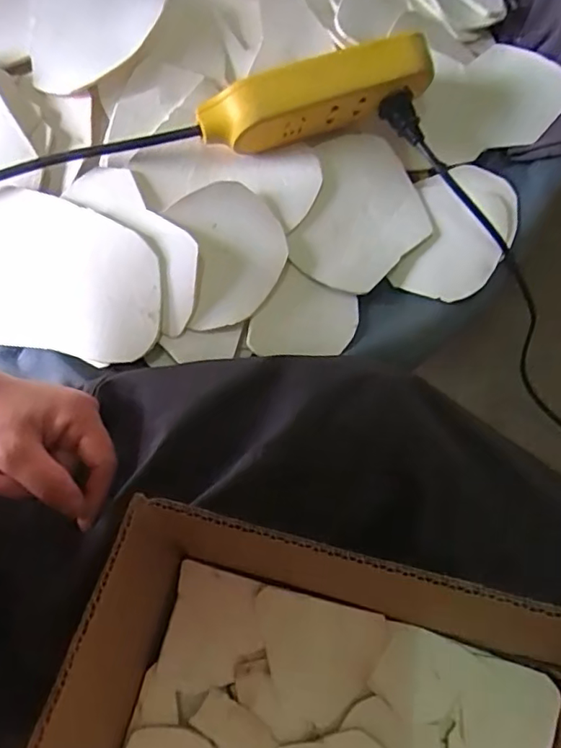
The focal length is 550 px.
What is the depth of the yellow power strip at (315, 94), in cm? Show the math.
Edge pixels: (201, 134), (432, 60)
Physical size ≈ 18.9 cm
Apparent size = √((432 - 201)² + (134 - 60)²) = 243 px
Depth = focal length · physical size / apparent size = 550 · 18.9 / 243 = 42.8 cm
